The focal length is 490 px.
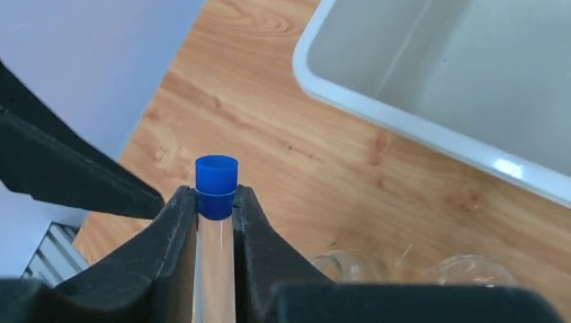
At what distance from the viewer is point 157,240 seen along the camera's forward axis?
98mm

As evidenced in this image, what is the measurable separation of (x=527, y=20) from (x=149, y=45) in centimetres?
45.9

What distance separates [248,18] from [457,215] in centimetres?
33.8

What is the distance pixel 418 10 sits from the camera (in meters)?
0.417

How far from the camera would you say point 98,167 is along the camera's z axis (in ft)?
0.574

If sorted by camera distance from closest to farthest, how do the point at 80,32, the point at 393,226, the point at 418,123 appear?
the point at 418,123, the point at 393,226, the point at 80,32

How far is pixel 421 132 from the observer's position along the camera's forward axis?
0.282 m

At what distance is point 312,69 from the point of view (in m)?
0.339

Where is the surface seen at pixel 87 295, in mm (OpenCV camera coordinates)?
(-29, 19, 68)

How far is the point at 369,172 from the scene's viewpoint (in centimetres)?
45.0

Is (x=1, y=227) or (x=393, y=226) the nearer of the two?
(x=393, y=226)

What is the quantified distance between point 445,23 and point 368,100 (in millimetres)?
189

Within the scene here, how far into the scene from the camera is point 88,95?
619 millimetres

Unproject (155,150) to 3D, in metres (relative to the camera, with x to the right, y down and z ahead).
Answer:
(-0.164, -0.014, 0.600)

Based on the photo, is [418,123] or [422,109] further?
[422,109]

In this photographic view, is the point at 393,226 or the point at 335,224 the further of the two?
the point at 335,224

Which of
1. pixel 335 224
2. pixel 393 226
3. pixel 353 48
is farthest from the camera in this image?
pixel 335 224

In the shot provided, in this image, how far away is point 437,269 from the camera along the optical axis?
0.395 m

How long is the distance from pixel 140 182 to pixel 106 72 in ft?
1.623

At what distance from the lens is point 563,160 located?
37.3cm

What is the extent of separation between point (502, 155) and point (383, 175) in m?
0.187

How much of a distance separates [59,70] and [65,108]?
5.3cm

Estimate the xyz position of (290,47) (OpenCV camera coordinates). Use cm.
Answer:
(0.4, -12.7, 53.8)
